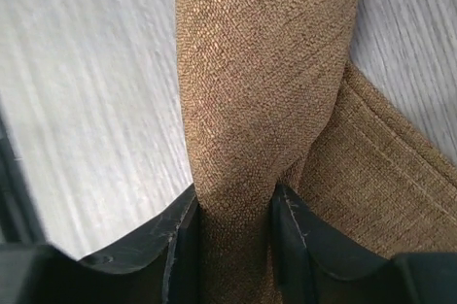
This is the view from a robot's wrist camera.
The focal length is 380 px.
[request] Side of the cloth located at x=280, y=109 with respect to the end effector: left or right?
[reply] right
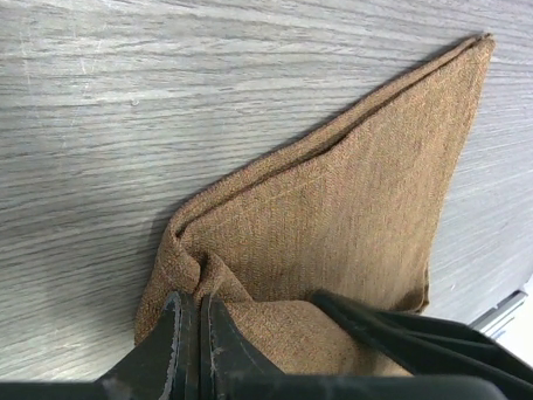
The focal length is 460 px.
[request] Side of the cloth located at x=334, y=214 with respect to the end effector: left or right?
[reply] right
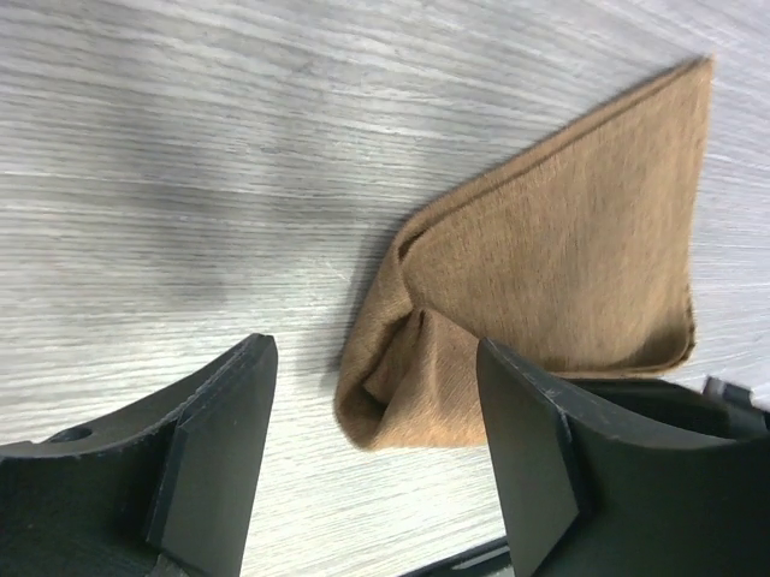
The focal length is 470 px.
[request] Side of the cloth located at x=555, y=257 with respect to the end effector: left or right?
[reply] right
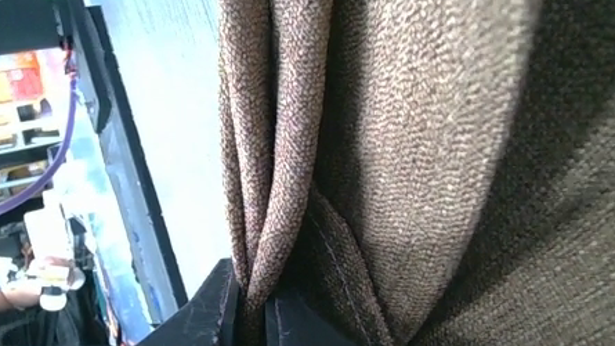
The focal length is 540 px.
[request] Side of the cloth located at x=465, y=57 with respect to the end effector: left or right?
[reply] right
